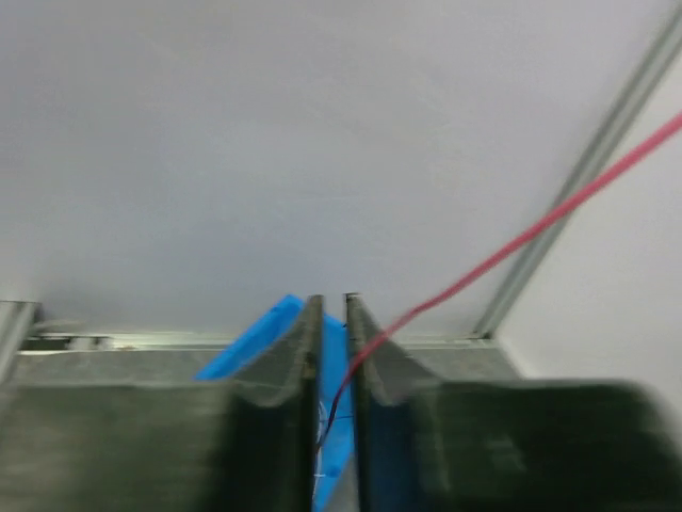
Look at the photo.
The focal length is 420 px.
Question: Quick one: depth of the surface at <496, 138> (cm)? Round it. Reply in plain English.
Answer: The distance from the camera to the surface at <496, 138> is 57 cm.

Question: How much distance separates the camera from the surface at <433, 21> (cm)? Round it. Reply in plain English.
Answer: The estimated depth of the surface at <433, 21> from the camera is 45 cm.

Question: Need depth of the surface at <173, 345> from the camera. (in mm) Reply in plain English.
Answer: Looking through the camera, the surface at <173, 345> is about 548 mm away.

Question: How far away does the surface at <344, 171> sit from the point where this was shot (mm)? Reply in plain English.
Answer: From the lens, the surface at <344, 171> is about 534 mm away.

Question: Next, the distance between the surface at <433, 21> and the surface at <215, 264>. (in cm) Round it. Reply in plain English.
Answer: The estimated distance from the surface at <215, 264> to the surface at <433, 21> is 40 cm.

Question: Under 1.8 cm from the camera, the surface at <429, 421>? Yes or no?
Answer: No

